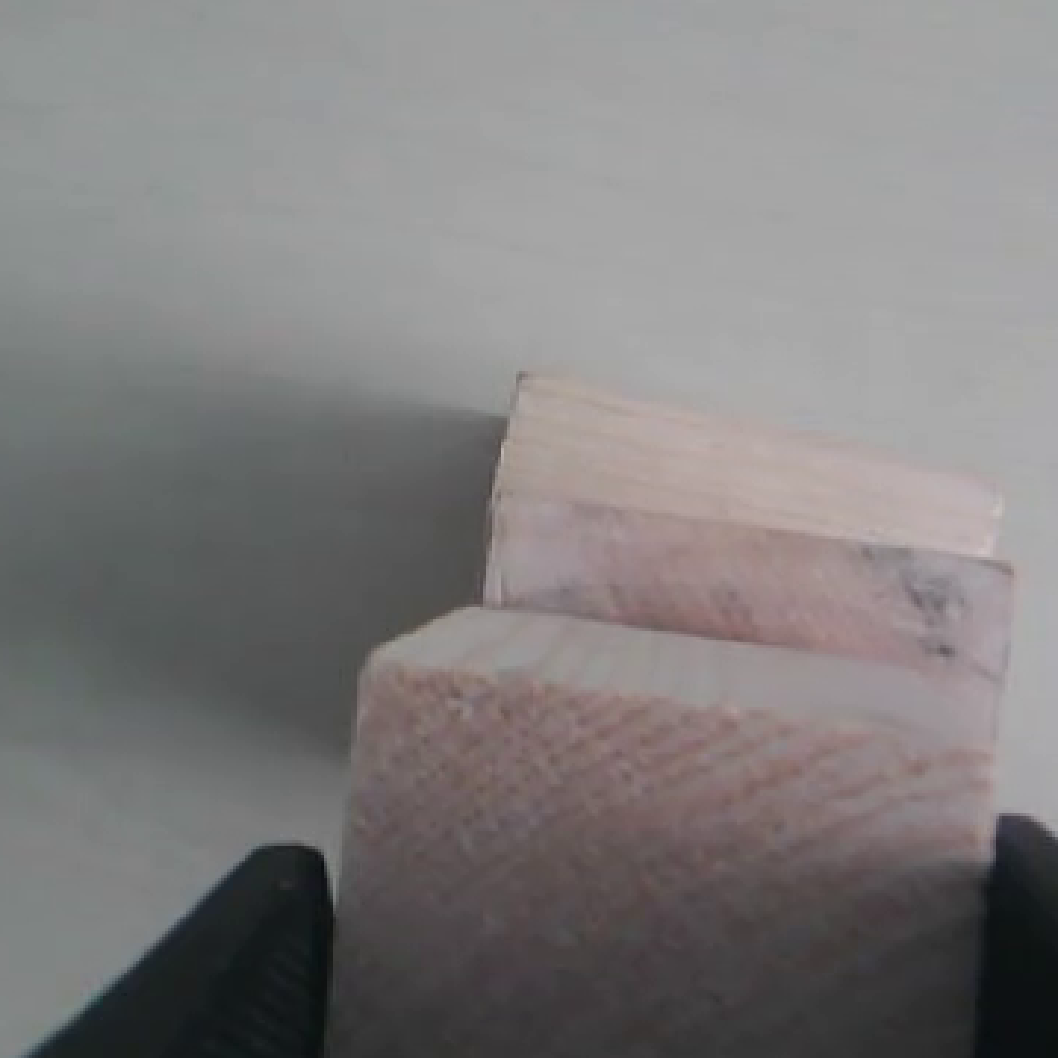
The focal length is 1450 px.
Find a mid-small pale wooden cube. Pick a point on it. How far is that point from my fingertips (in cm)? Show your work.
Where the fingertips would meet: at (636, 945), depth ≈ 12.0 cm
Mid-small pale wooden cube: at (652, 1024), depth ≈ 10.6 cm
Ahead = object depth - fingertip depth = 10.6 - 12.0 = -1.4 cm
Right of the fingertips ≈ 0.1 cm
Down from the fingertips ≈ 0.2 cm
Distance = √(ahead² + right² + down²) = √((-1.4)² + 0.1² + 0.2²) = 1.4 cm
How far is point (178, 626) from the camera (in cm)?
30.2
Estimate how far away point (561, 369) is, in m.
0.31
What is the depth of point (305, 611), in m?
0.30
